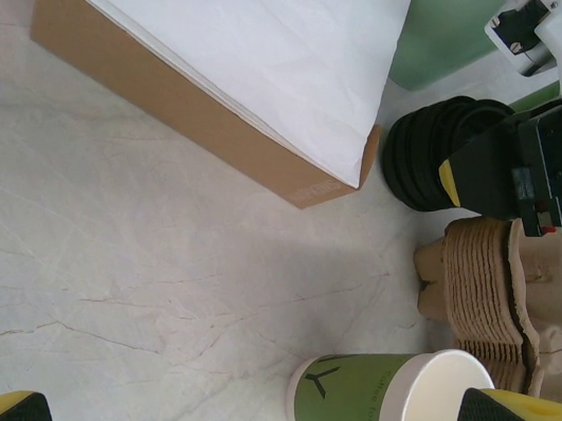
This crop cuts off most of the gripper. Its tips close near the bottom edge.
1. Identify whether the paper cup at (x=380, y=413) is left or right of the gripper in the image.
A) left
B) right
B
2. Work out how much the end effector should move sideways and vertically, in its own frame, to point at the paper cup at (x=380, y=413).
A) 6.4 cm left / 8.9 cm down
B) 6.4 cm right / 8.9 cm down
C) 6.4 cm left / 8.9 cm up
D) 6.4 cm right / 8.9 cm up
B
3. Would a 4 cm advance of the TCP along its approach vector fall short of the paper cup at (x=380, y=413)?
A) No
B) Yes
B
